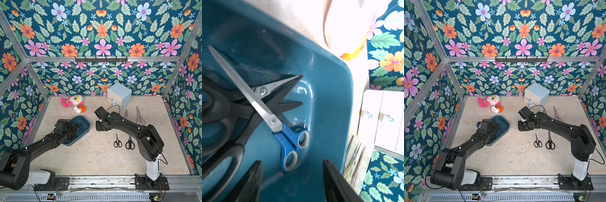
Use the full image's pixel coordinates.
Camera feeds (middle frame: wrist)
In the camera on the hand, the box at pixel <327, 87> is how much up or down from the gripper center line? No need to be exact.

Up by 3 centimeters.

How far is it, along the gripper's heading, from the fingertips to the box at pixel <327, 87>? No need to be exact.

Approx. 8 centimeters.

Is the box at pixel <327, 87> on the gripper's right or left side?

Right.

